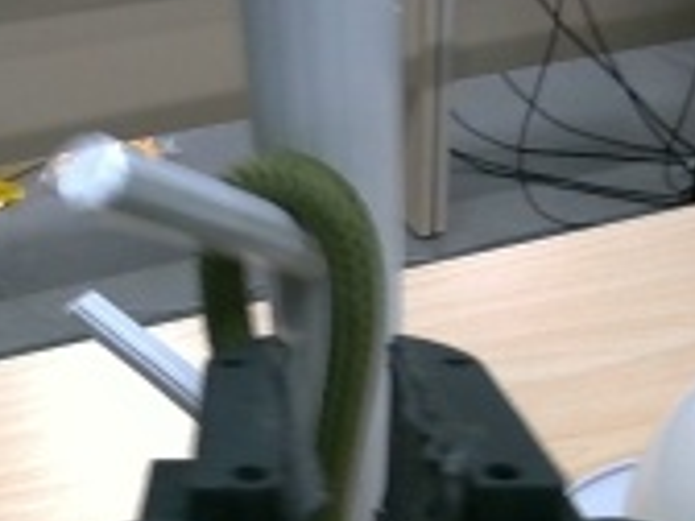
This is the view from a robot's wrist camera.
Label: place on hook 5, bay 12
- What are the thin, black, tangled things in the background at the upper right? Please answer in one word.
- Cables
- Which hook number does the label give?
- The label gives hook 5.
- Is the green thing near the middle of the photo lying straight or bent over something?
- It is bent over a grey peg.
- depth check: the point at (544, 270) vs the pegs at pixel (163, 196), which is farther
- The point at (544, 270) is further away.
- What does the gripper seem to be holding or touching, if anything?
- A green cord
